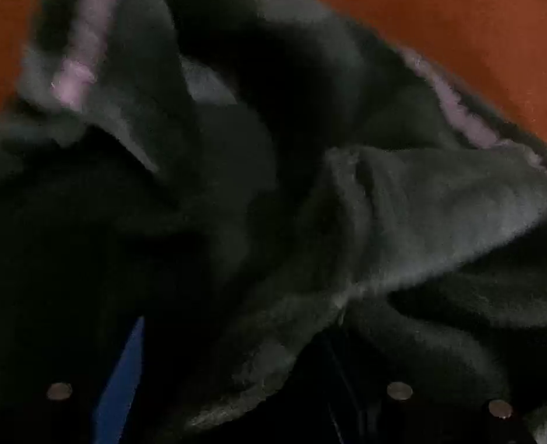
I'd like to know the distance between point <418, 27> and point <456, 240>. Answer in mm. Roughly 209 millimeters
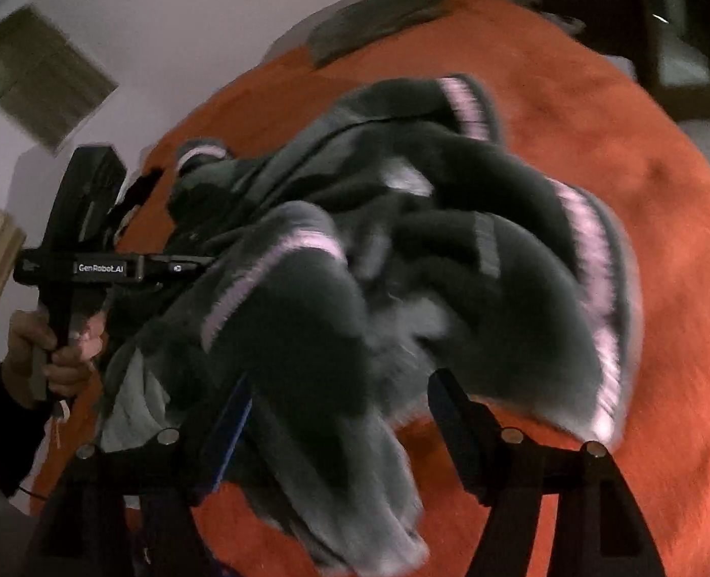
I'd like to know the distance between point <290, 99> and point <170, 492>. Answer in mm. Roughly 651 millimeters
